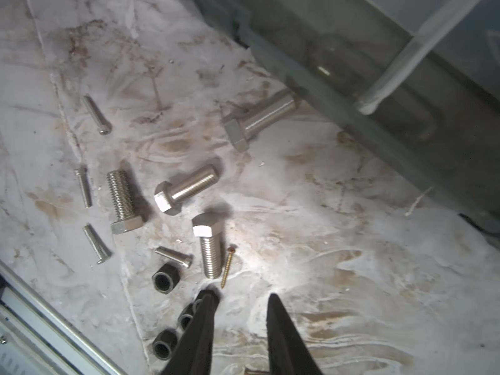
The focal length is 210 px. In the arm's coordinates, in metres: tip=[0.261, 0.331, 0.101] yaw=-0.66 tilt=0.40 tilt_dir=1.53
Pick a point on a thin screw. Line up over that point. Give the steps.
Thin screw: pixel (231, 249)
Spot straight below the gripper: (262, 236)
Gap right in the picture ≈ -0.025 m
Gap up in the picture ≈ -0.012 m
Picture right, in the arm's axes = (cos(yaw), sin(yaw)) = (cos(-0.66), sin(-0.66)) = (0.790, -0.613)
Picture up, in the arm's axes = (-sin(yaw), cos(yaw)) = (0.613, 0.790)
Move = gap right · picture right + gap up · picture up = -0.025 · (0.790, -0.613) + (-0.012) · (0.613, 0.790) = (-0.027, 0.006) m
New position = tip + move = (0.261, 0.331) + (-0.027, 0.006) = (0.234, 0.337) m
Distance to move = √((-0.027)² + 0.006²) = 0.028 m
Already lined up (within 0.02 m)? 0.028 ≥ 0.02, so no
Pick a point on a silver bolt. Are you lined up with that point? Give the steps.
Silver bolt: pixel (171, 194)
Spot straight below the gripper: (262, 236)
Gap right in the picture ≈ -0.069 m
Gap up in the picture ≈ 0.034 m
Picture right, in the arm's axes = (cos(yaw), sin(yaw)) = (cos(-0.66), sin(-0.66)) = (0.790, -0.613)
Picture up, in the arm's axes = (-sin(yaw), cos(yaw)) = (0.613, 0.790)
Move = gap right · picture right + gap up · picture up = -0.069 · (0.790, -0.613) + 0.034 · (0.613, 0.790) = (-0.034, 0.069) m
New position = tip + move = (0.261, 0.331) + (-0.034, 0.069) = (0.227, 0.400) m
Distance to move = √((-0.034)² + 0.069²) = 0.077 m
Lined up (within 0.02 m)? 0.077 ≥ 0.02, so no
